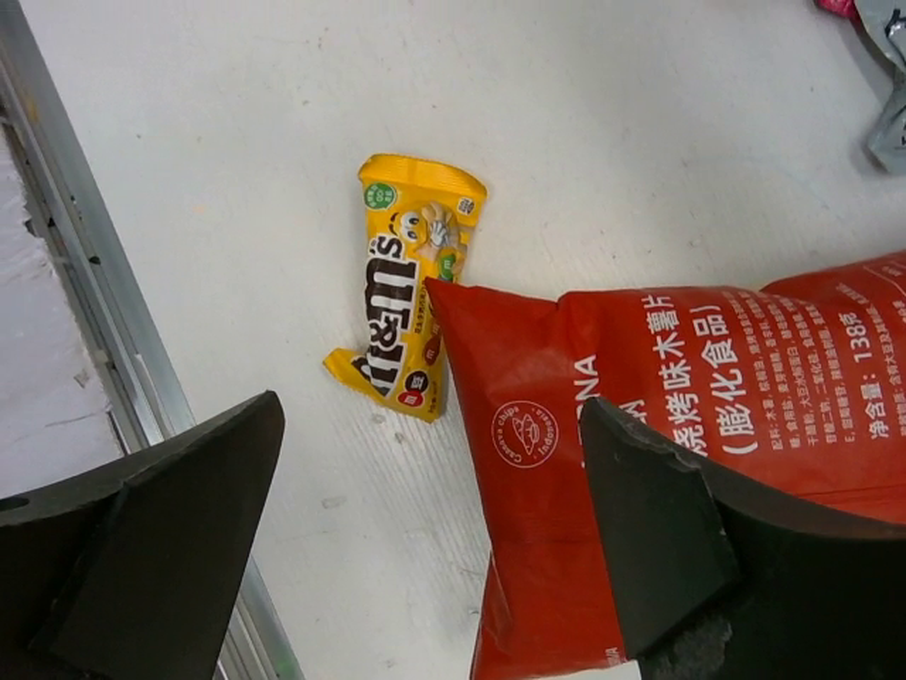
Q1. In the left-right direction, how far is the yellow candy pack @ <404, 284> from the fingers? No need to be exact.
A1. Left 2 centimetres.

Q2. I need to line up with the red-orange crisp bag @ <708, 425>. How far sideways? No need to be exact.
A2. Right 9 centimetres.

Q3. Estimate the camera's range to the metal rail @ <85, 284>. No need to be exact.
A3. 33 centimetres.

Q4. Depth to the red-orange crisp bag @ <708, 425>, please. No need to be exact.
A4. 19 centimetres.

Q5. What direction, left or right, puts the gripper in line with the metal rail @ <85, 284>?
A5. Left.

